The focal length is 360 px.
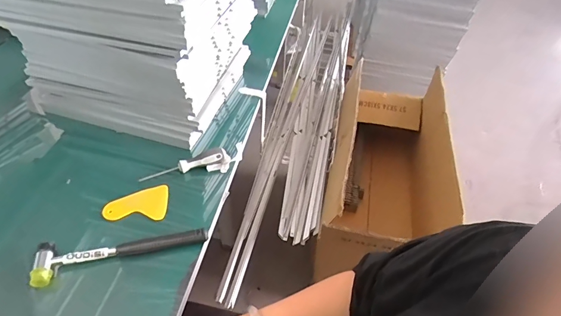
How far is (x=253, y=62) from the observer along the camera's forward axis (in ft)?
4.064

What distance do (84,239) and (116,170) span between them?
36.0 centimetres

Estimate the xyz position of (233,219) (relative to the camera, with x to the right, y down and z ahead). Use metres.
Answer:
(-0.161, 0.212, 1.247)

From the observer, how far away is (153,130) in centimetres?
70.7

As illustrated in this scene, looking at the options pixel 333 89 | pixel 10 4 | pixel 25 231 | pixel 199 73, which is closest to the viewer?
pixel 10 4

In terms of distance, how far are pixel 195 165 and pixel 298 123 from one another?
0.445 metres

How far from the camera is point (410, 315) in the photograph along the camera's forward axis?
0.289 metres

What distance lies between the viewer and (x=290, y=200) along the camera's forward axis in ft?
2.776

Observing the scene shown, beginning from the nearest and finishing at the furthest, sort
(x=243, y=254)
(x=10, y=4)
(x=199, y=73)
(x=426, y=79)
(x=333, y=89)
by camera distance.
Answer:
(x=10, y=4), (x=199, y=73), (x=243, y=254), (x=333, y=89), (x=426, y=79)

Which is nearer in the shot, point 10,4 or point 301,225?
point 10,4

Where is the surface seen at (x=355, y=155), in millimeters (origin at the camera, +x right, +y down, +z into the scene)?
(243, -7, 1168)

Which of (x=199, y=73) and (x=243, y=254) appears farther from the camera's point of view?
(x=243, y=254)

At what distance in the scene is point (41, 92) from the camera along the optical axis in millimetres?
705

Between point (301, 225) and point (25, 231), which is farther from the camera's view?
point (25, 231)

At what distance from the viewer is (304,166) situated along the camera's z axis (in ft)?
3.112

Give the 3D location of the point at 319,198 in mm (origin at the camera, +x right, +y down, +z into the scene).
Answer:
(96, 100, 890)

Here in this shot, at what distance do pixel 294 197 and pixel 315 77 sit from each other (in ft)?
1.680

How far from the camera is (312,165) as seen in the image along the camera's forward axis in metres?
0.950

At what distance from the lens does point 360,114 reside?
1.100m

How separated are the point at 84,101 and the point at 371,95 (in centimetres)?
79.5

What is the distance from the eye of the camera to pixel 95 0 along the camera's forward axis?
50.1 cm

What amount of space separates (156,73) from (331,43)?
93.5cm

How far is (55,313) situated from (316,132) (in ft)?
2.877
